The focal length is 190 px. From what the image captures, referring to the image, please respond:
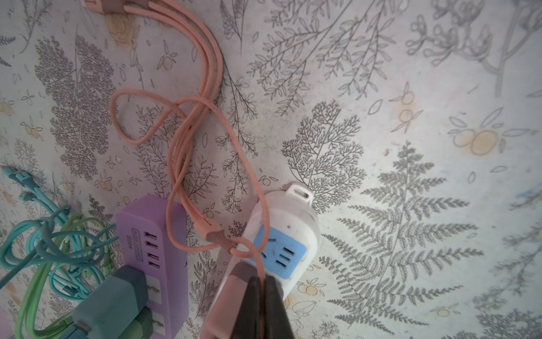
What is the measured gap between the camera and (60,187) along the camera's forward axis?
0.728 ft

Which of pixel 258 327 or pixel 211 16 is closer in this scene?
pixel 258 327

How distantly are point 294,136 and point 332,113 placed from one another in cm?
2.8

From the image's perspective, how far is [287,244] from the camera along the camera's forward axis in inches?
5.13

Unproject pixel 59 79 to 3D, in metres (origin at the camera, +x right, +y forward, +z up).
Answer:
(-0.182, 0.170, 0.083)

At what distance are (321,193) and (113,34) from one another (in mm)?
192

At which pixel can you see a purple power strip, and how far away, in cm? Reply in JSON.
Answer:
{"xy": [152, 223], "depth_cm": 15.5}

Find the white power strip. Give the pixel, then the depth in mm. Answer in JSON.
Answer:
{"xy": [292, 211], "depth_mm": 125}

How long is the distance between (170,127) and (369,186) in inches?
6.25

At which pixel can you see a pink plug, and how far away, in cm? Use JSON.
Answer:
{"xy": [231, 297], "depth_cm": 11.9}

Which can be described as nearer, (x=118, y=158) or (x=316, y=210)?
(x=316, y=210)

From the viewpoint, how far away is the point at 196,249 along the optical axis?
0.522ft

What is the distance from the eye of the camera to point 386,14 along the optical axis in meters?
0.100

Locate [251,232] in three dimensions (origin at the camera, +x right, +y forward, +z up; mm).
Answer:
(-8, 135, -37)

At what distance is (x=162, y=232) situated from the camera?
0.516ft

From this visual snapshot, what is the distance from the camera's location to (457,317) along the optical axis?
14.6 centimetres

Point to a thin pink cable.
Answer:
(181, 140)

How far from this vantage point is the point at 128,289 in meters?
0.164

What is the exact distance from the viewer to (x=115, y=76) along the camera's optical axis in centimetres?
15.4

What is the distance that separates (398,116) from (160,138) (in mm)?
176

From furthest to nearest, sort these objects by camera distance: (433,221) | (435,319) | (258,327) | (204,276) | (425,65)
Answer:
1. (204,276)
2. (435,319)
3. (433,221)
4. (425,65)
5. (258,327)
